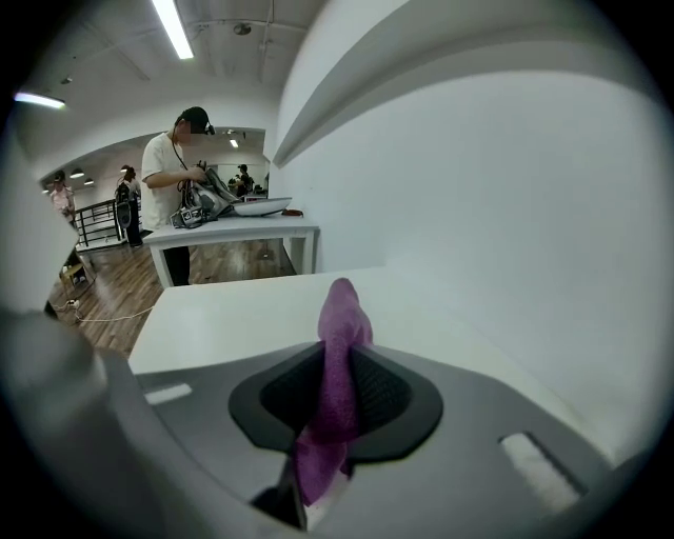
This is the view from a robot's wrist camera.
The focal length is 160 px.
Give the depth of the purple cloth at 340,316 relative to the camera. I need it in cm. Roughly is fine. 11 cm
the depth at pixel 243,185? I need it in cm. Roughly is fine. 316 cm
So which is further, pixel 199,234 or pixel 226,287? pixel 199,234
How far is pixel 332,340 from me, looking through this camera? I need it in cm. Roughly is fine. 10 cm
How far back from the lens is pixel 421,304? I need it in cm. Roughly is fine. 33 cm
camera to pixel 278,157 distance pls
I need it in cm. Roughly is fine. 199 cm
Can you tell if pixel 429,245 is more than 16 cm away from the camera? yes
